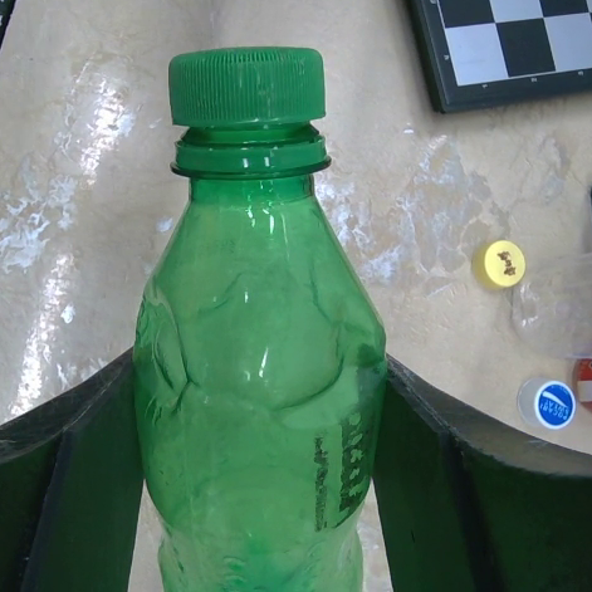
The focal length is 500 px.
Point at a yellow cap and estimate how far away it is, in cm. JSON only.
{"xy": [498, 264], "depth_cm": 30.0}
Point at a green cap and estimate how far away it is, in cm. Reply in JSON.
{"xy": [241, 86], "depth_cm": 8.5}
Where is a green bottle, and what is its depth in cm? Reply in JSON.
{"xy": [260, 366], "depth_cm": 9.3}
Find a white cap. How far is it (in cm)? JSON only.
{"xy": [546, 400], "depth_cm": 29.6}
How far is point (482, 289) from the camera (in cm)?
30.9
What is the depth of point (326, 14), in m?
0.302
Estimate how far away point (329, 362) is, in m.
0.099
